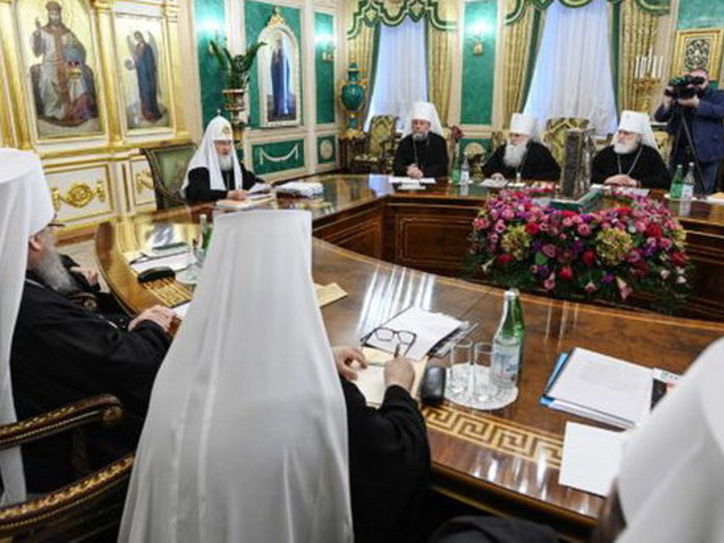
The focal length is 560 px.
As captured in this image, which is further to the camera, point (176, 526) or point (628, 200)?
point (628, 200)

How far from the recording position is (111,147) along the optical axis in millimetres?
6647

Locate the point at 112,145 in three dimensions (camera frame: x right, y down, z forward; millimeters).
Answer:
(-3033, -1526, 6659)

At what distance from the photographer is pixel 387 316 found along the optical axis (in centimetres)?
209

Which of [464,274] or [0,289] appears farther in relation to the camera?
[464,274]

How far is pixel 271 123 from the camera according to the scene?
8824mm

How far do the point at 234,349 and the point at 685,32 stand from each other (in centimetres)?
788

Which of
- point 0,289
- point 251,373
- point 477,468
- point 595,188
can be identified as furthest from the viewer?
point 595,188

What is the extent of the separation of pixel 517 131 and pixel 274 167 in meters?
4.77

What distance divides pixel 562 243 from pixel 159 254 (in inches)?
77.8

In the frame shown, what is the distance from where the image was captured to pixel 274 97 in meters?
8.82

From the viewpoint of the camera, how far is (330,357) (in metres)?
1.17

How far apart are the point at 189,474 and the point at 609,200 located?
362 cm

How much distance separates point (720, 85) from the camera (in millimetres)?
6898

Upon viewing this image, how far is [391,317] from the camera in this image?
2.07 m

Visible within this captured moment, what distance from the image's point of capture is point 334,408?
1143 millimetres

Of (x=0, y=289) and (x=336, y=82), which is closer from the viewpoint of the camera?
(x=0, y=289)

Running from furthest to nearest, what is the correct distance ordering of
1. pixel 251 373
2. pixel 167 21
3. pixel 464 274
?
pixel 167 21 > pixel 464 274 > pixel 251 373

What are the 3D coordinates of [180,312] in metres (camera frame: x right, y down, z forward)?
(-0.70, 0.16, 2.12)

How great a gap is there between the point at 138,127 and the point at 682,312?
6.24 m

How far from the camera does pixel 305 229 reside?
1161 millimetres

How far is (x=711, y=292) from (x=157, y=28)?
6.64 metres

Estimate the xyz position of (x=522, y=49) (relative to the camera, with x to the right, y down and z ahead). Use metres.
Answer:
(2.32, -3.22, 8.22)
